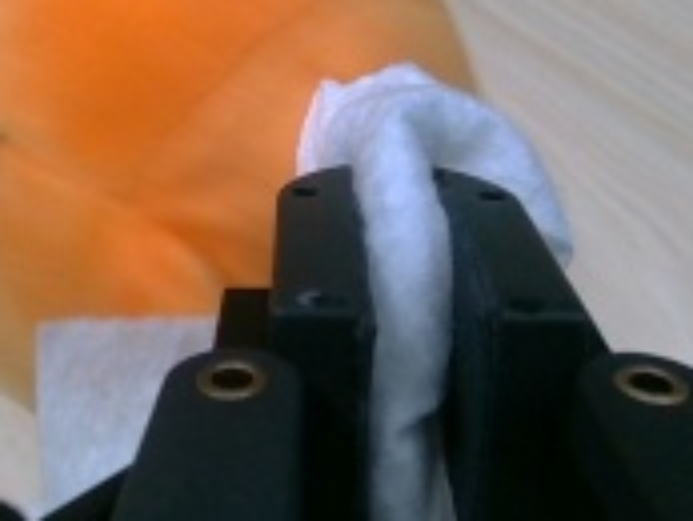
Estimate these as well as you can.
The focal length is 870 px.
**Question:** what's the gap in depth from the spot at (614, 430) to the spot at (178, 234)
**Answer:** 5.4 centimeters

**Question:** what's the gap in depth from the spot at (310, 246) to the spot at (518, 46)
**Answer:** 16.7 centimeters

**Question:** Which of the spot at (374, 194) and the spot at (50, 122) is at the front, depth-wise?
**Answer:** the spot at (374, 194)

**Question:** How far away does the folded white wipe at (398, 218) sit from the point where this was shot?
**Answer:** 9.2 centimeters

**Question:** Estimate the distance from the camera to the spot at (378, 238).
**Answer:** 9.2 centimeters

